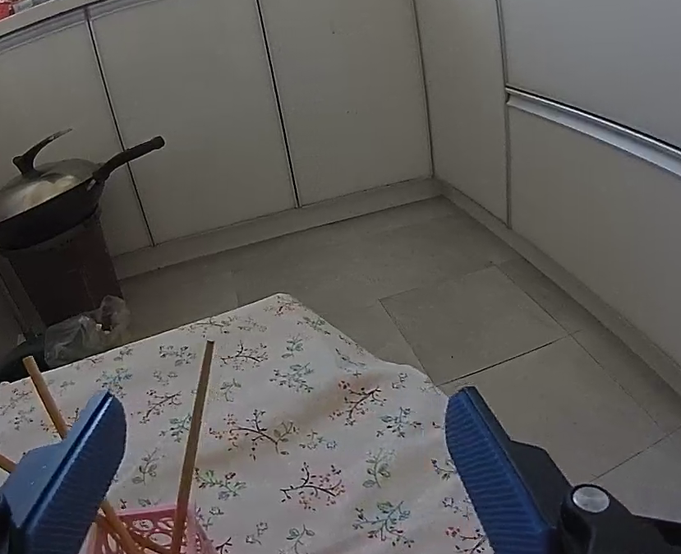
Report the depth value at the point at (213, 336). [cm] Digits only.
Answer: 59.7
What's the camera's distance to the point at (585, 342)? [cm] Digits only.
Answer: 87.8
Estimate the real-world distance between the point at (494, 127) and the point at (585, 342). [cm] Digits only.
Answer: 48.6
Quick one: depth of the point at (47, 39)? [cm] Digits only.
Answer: 94.1
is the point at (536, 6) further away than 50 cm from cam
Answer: yes
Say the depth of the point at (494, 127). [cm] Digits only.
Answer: 103.4
